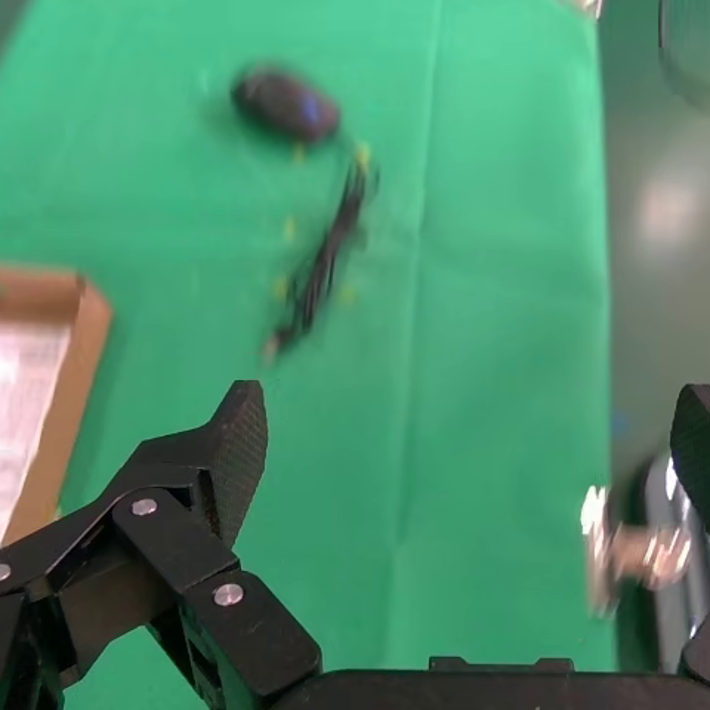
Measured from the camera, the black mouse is 605 mm away.
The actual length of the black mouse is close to 106 mm.
